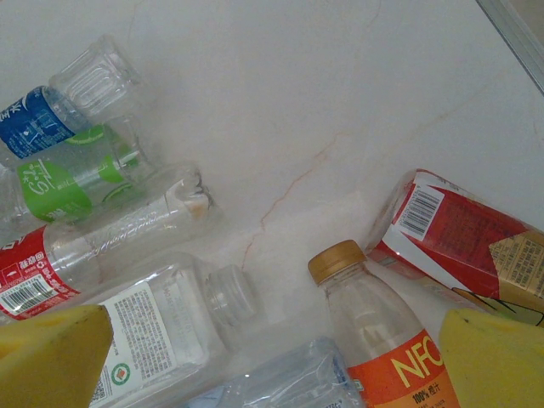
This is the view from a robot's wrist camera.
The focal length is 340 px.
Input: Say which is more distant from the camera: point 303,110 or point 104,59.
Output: point 303,110
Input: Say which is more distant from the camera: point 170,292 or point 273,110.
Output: point 273,110
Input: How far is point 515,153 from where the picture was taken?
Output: ~0.280 m
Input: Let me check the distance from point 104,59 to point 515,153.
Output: ~0.349 m
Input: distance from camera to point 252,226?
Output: ~0.283 m
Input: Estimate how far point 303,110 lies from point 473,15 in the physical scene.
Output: ~0.193 m
